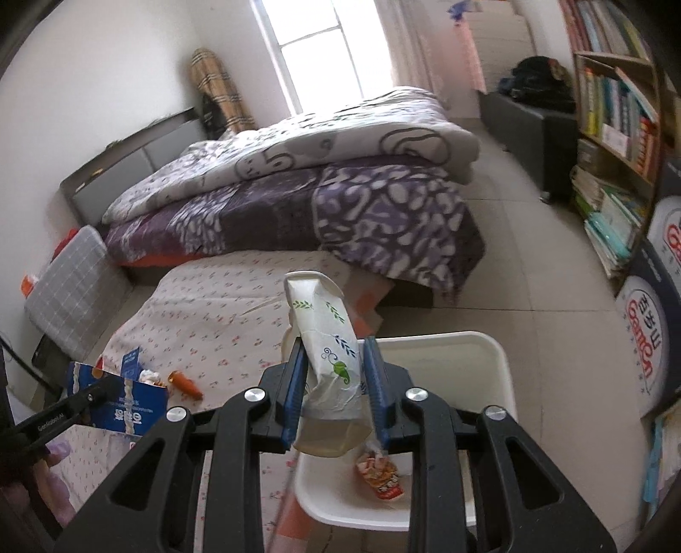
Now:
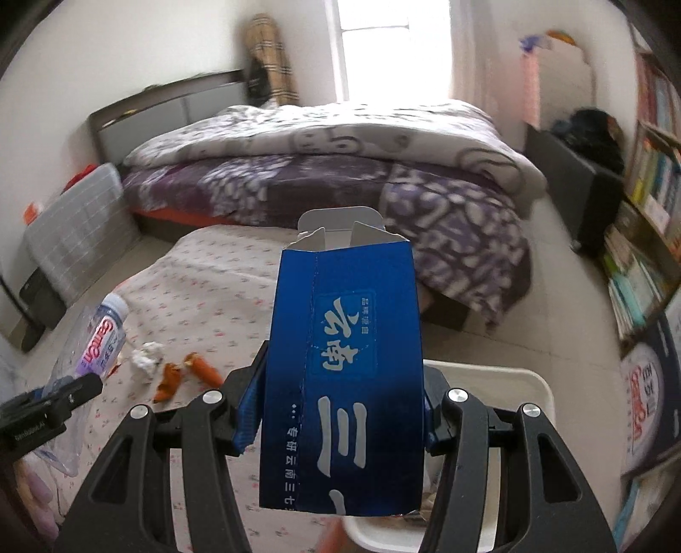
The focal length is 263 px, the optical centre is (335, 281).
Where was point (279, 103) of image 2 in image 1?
[236, 131]
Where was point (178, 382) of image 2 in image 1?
[168, 397]
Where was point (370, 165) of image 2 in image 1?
[304, 175]
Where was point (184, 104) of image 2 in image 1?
[146, 153]
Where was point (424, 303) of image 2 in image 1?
[384, 289]
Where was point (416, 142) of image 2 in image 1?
[337, 142]
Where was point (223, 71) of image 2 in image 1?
[176, 113]
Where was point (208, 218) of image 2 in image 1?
[182, 256]
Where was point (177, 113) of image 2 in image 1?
[142, 163]
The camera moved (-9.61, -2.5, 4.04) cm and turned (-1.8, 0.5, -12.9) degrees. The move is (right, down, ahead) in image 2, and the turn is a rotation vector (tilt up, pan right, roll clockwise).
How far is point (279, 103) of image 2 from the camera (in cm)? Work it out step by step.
Match in image 1: (236, 131)
Lens distortion: too large to triangulate
Depth ≈ 210.6 cm
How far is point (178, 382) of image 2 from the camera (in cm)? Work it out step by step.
Match in image 1: (168, 397)
Lens distortion: too large to triangulate
Depth ≈ 28.9 cm
